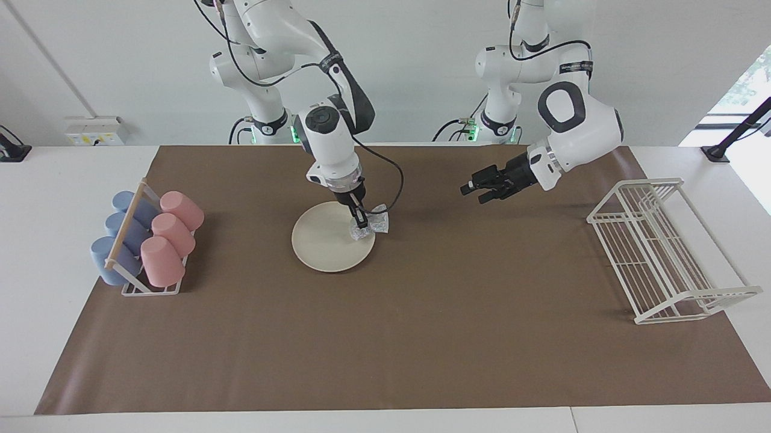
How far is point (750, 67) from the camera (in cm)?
175.0
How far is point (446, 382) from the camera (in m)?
0.820
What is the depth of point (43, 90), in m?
1.718
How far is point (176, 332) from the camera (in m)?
0.871
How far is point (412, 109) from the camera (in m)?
1.909
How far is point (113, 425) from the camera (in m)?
0.758
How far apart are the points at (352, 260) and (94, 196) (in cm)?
79.9
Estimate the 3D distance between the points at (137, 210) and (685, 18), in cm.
216.8
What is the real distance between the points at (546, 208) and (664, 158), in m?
0.514
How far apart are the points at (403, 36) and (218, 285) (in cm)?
125.7
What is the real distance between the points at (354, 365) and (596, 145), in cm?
68.7
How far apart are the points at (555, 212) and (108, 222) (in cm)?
116.9
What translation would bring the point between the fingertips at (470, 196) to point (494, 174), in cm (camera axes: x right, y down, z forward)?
2.9, -4.4, -10.4
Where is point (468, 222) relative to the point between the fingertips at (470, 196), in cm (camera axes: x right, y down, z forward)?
3.3, 6.5, 16.6
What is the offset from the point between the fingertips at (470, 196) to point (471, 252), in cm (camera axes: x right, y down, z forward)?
2.8, 14.8, 10.6
